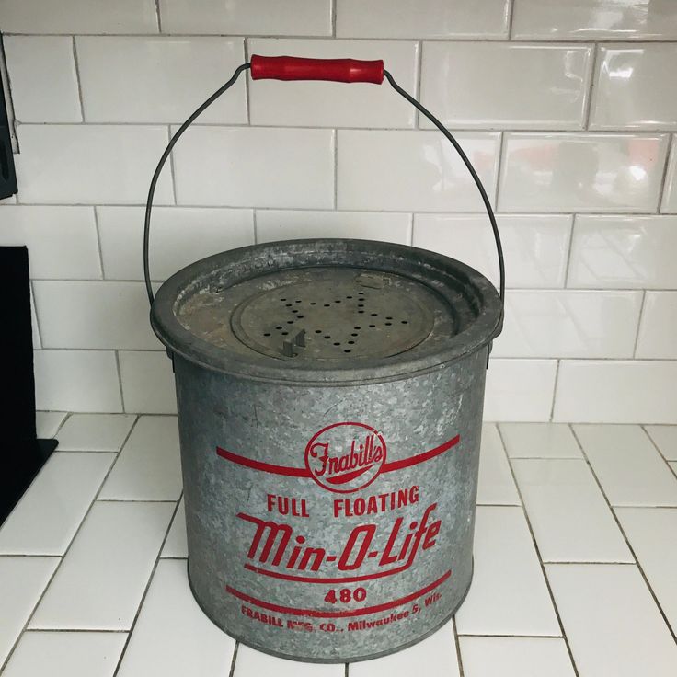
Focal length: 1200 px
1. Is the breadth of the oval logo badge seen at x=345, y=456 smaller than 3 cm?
No.
